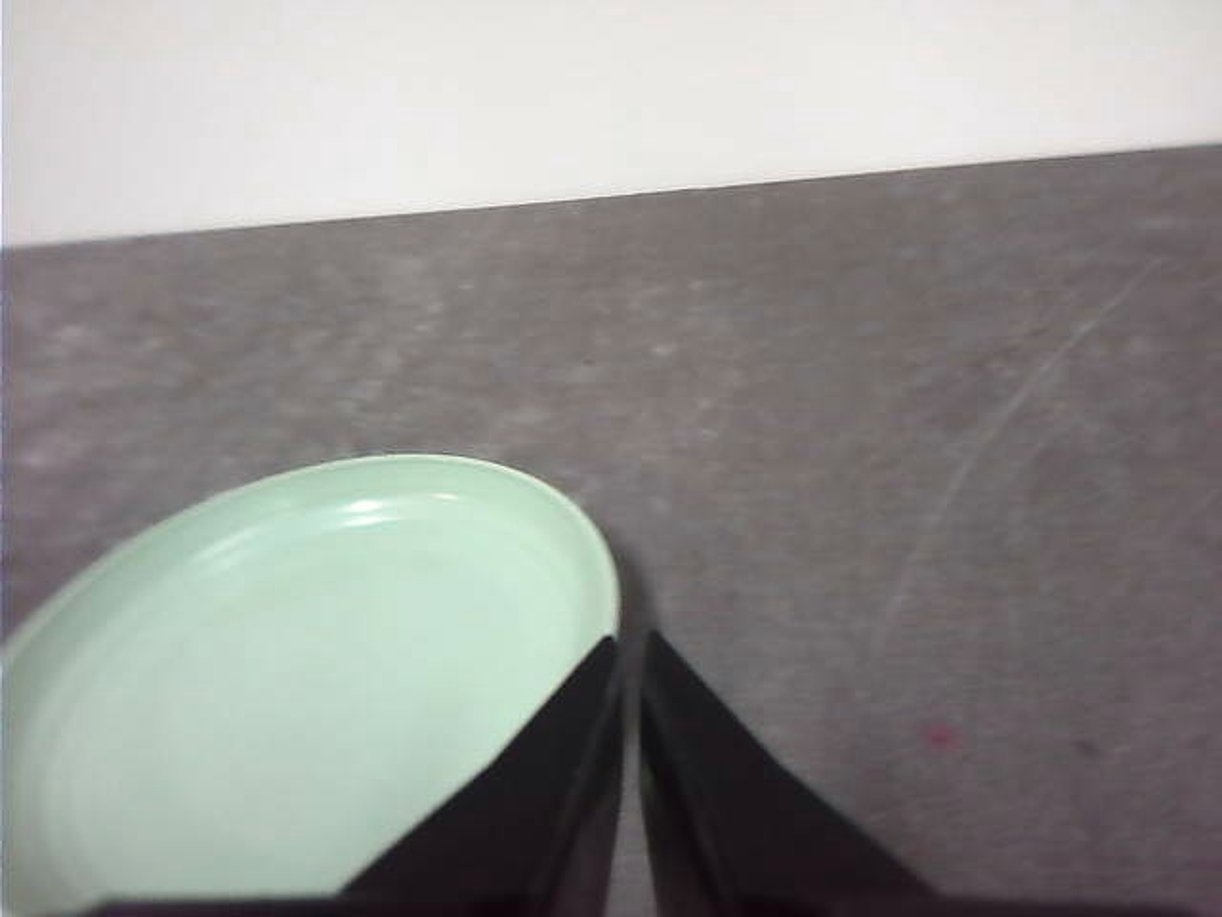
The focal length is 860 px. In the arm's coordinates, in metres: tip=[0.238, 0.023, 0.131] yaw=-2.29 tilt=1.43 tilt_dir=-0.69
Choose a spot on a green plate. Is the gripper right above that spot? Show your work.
Green plate: at (308, 667)
Spot straight below the gripper: below the picture
Error right in the picture ≈ -0.126 m
Error up in the picture ≈ 0.124 m
Picture right, in the arm's axes = (cos(yaw), sin(yaw)) = (cos(-2.29), sin(-2.29)) = (-0.659, -0.752)
Picture up, in the arm's axes = (-sin(yaw), cos(yaw)) = (0.752, -0.659)
Move = error right × picture right + error up × picture up = -0.126 × (-0.659, -0.752) + 0.124 × (0.752, -0.659) = (0.176, 0.013) m
Target = tip + move = (0.238, 0.023) + (0.176, 0.013) = (0.414, 0.036) m
Distance to move = √(0.176² + 0.013²) = 0.176 m
Lined up (within 0.02 m)? 0.176 ≥ 0.02, so no
